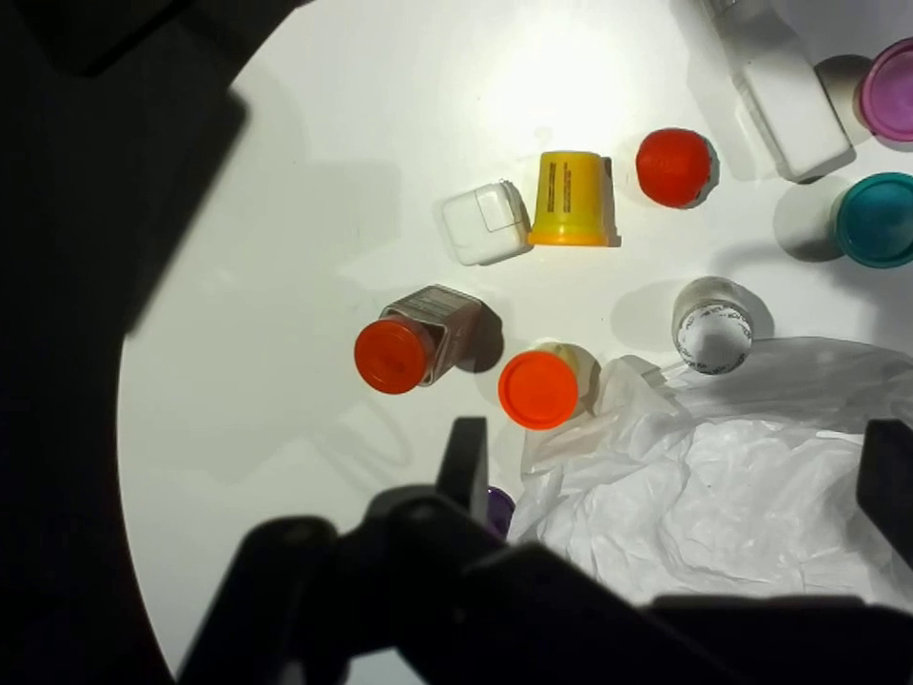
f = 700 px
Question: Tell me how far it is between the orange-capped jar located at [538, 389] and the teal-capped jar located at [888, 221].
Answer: 0.222 m

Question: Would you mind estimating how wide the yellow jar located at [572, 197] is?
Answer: 0.040 m

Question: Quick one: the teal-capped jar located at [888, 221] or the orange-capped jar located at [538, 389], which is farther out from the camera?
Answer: The orange-capped jar

